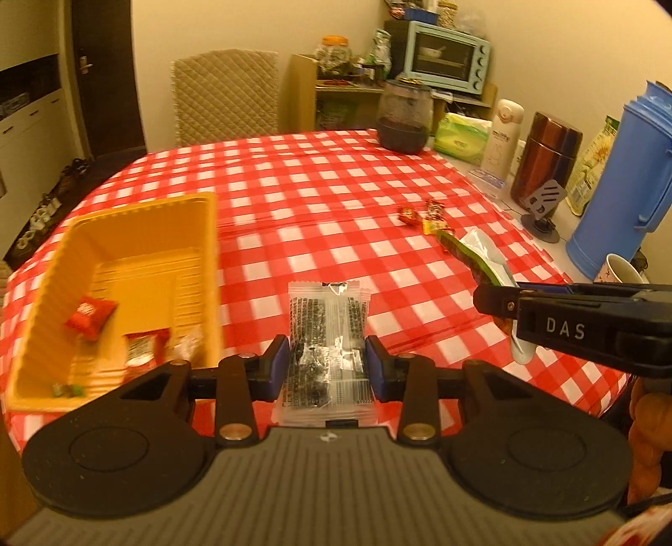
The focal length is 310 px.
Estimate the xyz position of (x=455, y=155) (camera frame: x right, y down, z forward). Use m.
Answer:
(0.313, -0.268, 0.687)

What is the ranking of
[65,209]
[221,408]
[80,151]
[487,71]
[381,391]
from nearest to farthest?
1. [221,408]
2. [381,391]
3. [487,71]
4. [65,209]
5. [80,151]

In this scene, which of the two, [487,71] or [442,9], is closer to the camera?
[442,9]

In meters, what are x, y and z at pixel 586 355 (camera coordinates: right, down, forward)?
(0.100, 0.035, 0.087)

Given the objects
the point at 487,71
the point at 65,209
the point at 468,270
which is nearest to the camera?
the point at 468,270

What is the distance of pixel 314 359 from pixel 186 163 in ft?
1.923

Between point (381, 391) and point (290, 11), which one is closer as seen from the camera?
point (381, 391)

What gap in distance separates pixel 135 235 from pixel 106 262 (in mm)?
62

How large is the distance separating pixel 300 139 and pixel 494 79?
3.791 ft

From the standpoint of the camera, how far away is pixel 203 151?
62.8cm

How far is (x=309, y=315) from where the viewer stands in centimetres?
16.3

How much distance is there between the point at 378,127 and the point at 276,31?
0.931 m

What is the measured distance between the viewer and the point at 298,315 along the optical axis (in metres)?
0.162

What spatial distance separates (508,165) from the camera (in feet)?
1.901

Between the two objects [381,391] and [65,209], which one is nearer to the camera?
[381,391]

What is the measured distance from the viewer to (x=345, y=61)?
112.2 cm

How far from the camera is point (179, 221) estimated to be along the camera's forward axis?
0.362 metres

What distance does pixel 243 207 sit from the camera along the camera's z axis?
460 mm

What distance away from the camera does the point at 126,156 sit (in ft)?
8.065

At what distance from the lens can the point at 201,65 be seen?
962 millimetres

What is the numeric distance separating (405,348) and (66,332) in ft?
1.188

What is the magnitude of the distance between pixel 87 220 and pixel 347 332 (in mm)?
372

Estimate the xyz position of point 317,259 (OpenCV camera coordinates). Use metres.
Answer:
(-0.012, -0.007, 0.384)
